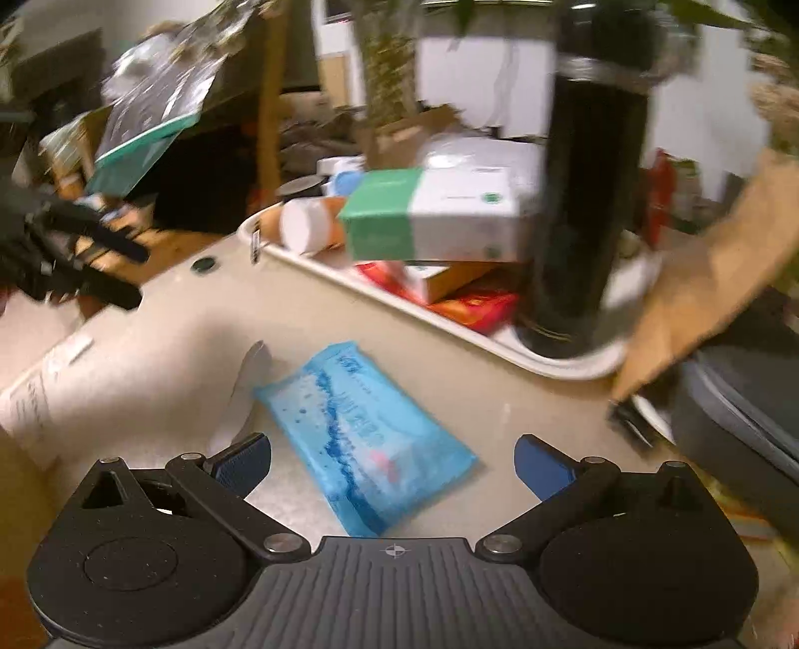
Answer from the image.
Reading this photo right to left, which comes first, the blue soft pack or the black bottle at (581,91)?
the black bottle
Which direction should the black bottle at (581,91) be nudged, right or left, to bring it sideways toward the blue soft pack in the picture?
left
